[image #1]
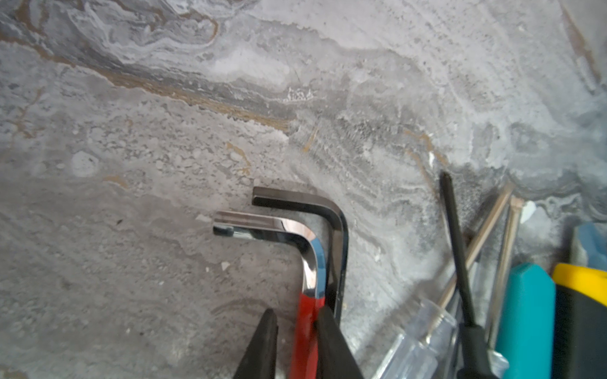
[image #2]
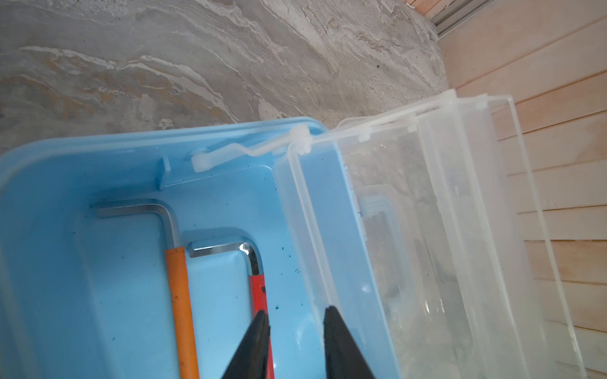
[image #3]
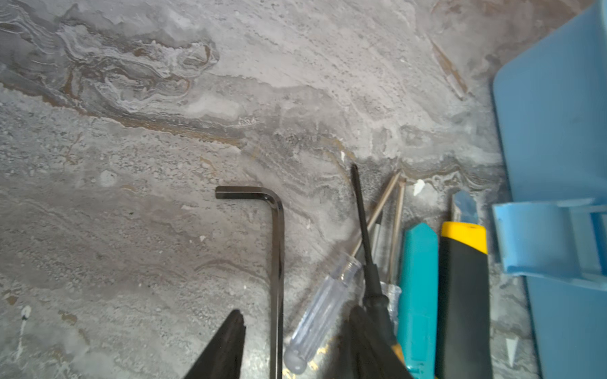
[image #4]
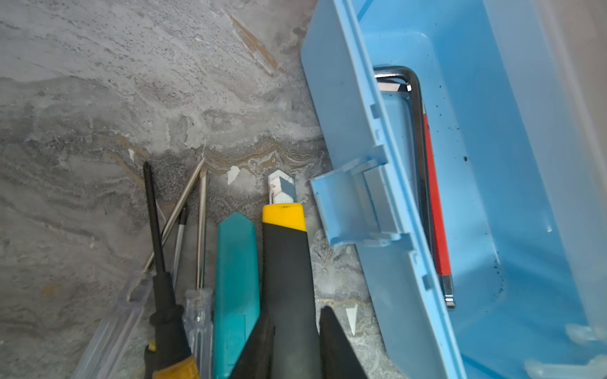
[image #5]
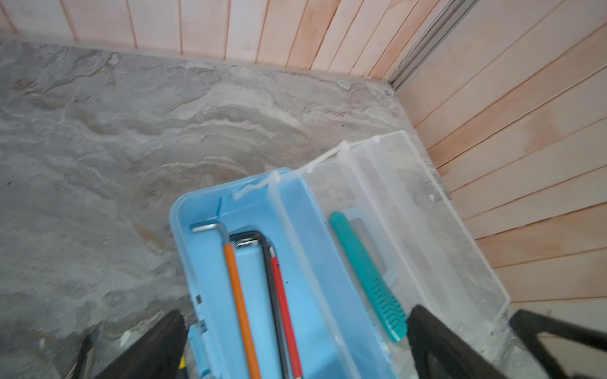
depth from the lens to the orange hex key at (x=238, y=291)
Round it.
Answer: 26 centimeters
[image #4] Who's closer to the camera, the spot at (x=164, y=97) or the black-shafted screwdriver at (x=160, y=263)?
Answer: The black-shafted screwdriver at (x=160, y=263)
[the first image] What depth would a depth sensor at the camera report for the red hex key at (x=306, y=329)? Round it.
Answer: 10 centimeters
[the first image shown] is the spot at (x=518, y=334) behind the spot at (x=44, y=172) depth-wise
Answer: Yes
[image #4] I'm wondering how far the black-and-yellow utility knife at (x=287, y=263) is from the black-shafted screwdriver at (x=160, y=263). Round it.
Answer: 7 centimeters
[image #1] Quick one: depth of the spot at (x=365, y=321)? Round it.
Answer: 11 centimeters
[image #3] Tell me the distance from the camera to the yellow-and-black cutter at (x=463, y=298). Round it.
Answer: 16 centimeters
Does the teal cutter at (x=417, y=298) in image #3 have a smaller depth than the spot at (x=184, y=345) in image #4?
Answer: No
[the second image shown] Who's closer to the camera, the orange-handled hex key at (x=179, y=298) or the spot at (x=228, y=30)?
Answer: The orange-handled hex key at (x=179, y=298)
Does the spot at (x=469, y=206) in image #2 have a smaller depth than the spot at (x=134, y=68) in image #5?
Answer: Yes
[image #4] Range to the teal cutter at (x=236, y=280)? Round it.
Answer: 14 centimeters
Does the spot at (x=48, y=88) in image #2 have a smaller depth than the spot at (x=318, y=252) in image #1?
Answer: No
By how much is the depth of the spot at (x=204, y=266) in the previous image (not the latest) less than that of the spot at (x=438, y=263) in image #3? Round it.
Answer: 2 centimeters
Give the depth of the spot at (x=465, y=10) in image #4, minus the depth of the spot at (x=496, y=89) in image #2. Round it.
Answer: -27 centimeters
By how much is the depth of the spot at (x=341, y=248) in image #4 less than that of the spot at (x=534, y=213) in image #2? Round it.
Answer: 26 centimeters
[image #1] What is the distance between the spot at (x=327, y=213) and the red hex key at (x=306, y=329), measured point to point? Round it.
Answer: 5 centimeters
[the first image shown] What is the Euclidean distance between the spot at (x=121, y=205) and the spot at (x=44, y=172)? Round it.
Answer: 3 centimeters
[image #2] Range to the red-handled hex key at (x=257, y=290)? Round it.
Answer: 17 centimeters
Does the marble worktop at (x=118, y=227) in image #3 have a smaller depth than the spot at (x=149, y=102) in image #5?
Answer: Yes
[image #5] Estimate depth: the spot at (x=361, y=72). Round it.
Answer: 62 centimeters
